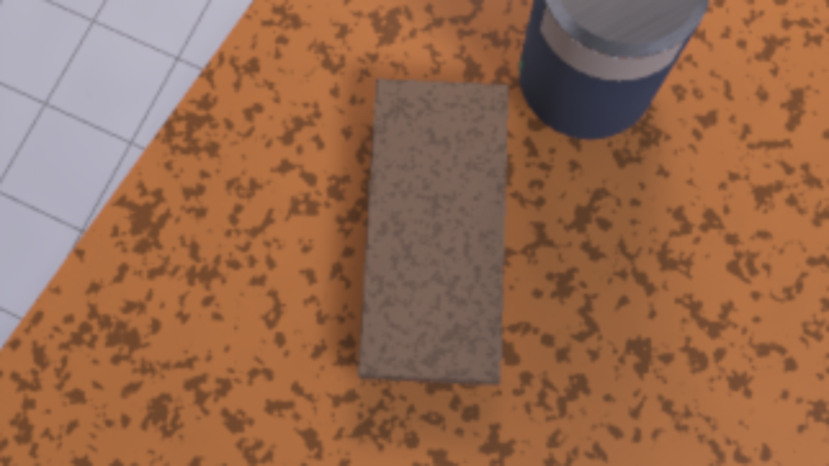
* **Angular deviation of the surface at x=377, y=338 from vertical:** 90°
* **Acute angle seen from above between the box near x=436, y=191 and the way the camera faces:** 6°
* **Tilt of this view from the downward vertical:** 11°
